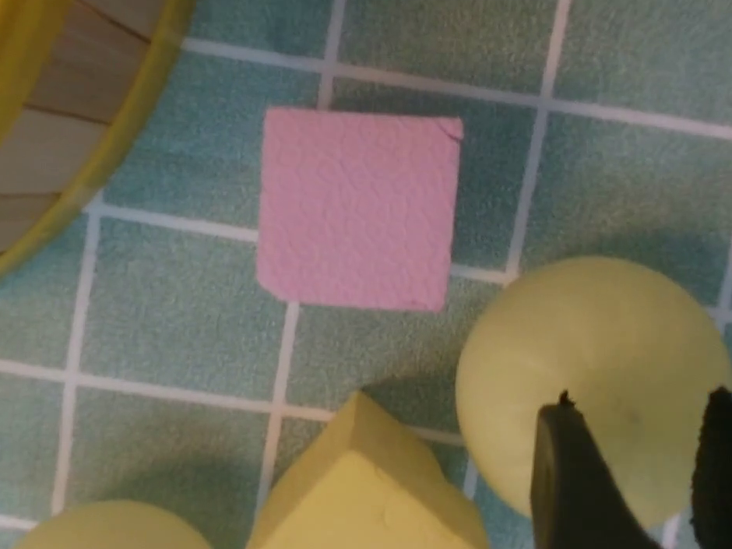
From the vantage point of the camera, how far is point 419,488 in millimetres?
135

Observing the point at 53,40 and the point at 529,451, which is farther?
the point at 529,451

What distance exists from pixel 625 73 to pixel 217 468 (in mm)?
129

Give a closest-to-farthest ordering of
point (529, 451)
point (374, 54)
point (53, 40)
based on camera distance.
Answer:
point (53, 40)
point (529, 451)
point (374, 54)

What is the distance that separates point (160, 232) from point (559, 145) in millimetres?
92

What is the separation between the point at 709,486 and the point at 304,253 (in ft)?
0.245

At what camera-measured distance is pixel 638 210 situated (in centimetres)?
15.8

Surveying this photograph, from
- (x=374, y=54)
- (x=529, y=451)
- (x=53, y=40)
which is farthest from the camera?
(x=374, y=54)

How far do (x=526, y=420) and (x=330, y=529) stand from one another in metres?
0.041

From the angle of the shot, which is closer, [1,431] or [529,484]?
[529,484]

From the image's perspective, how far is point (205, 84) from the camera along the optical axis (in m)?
0.159

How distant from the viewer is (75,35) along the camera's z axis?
114 mm

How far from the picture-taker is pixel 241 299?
0.535 ft

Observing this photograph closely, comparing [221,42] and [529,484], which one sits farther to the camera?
[221,42]

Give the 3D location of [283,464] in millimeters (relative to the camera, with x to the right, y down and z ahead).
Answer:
(-19, 45, 166)

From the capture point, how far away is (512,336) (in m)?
0.131

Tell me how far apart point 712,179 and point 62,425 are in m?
0.159

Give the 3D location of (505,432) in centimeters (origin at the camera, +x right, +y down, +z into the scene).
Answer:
(2.6, 2.9, 13.1)

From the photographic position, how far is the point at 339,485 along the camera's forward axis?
12.9 centimetres

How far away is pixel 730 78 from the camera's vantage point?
0.155 metres

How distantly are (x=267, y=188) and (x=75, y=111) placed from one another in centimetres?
3.7

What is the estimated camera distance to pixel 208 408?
16.6 centimetres

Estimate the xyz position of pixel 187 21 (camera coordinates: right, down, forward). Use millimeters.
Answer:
(-39, -56, 157)
